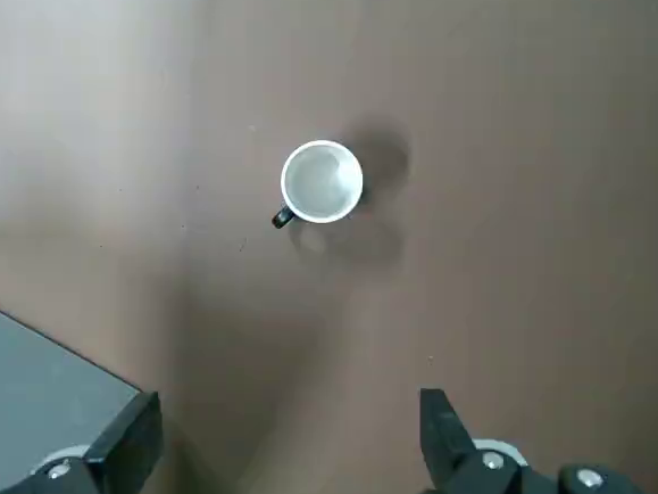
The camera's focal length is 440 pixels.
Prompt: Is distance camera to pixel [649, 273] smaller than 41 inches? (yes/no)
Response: yes

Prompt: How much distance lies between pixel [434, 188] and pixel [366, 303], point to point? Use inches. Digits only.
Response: 7.2

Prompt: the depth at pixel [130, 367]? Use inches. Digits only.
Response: 23.7

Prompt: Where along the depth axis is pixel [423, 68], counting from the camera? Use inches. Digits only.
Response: 23.1

